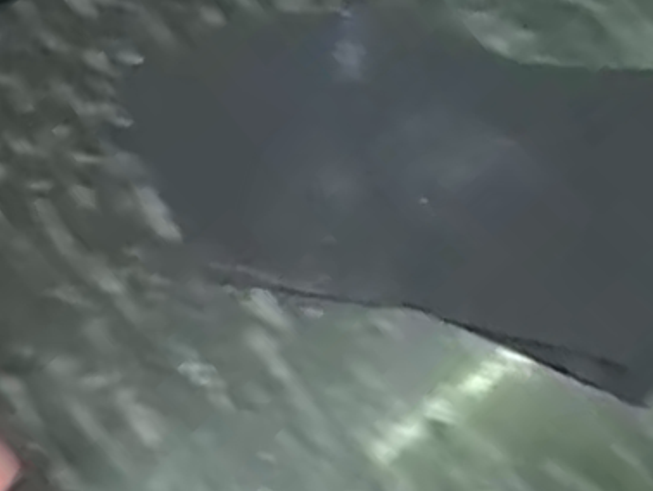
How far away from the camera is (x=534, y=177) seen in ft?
0.800

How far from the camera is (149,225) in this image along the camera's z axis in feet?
0.785

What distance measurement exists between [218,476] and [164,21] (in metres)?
0.103

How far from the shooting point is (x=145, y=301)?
23.5cm

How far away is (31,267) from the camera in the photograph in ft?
0.778

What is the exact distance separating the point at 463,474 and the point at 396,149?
7.1 centimetres

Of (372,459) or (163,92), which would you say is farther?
(163,92)

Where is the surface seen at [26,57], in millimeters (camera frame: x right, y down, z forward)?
(-67, -42, 250)

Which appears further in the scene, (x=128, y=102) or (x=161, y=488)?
(x=128, y=102)

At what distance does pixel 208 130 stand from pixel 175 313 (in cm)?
4.1

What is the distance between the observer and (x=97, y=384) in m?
0.230

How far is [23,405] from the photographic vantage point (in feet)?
0.751

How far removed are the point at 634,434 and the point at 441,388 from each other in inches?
1.56

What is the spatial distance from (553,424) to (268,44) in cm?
10.3

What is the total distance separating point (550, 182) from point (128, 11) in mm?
103

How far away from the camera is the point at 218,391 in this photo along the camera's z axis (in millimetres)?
230

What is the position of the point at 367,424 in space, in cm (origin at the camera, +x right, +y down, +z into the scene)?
(0.8, 3.6, 22.7)

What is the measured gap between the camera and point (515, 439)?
0.226m

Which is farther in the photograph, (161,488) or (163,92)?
(163,92)

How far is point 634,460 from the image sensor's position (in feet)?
0.737

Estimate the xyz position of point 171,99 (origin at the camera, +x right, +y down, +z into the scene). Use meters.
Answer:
(-0.034, -0.032, 0.247)
